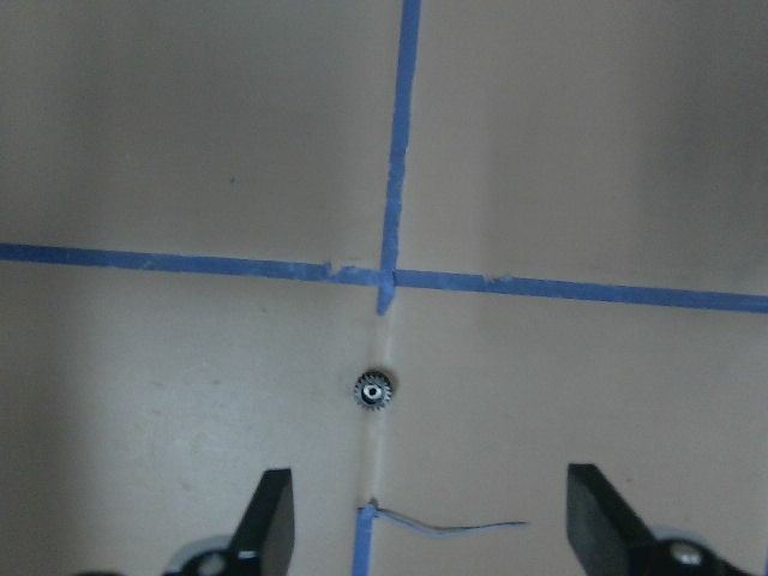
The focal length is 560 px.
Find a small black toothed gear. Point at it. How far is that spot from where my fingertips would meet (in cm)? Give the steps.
Where the fingertips would meet: pixel (427, 489), depth ~ 16.0 cm
Small black toothed gear: pixel (375, 390), depth ~ 32.9 cm
Ahead = object depth - fingertip depth = 32.9 - 16.0 = 16.9 cm
Right of the fingertips ~ -1.9 cm
Down from the fingertips ~ 0.3 cm
Straight-line distance = sqrt(ahead**2 + right**2 + down**2) = sqrt(16.9**2 + (-1.9)**2 + 0.3**2) = 17.0 cm
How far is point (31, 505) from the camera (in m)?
0.34
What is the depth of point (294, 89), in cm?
31.4
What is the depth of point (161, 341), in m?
0.33
